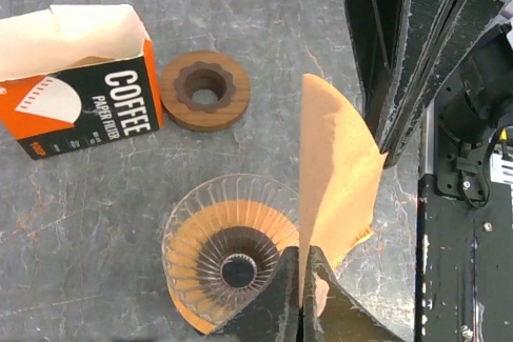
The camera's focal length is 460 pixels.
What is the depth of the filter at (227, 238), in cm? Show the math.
Physical size ≈ 10.4 cm
Edge pixels: (171, 295), (282, 184)
Size in pixels = √((282 − 171)² + (295 − 184)²) = 157 px
Distance = focal length × physical size / size in pixels = 460 × 10.4 / 157 = 30.5 cm
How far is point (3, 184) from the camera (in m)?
0.449
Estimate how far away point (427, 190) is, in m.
0.537
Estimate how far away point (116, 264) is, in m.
0.442
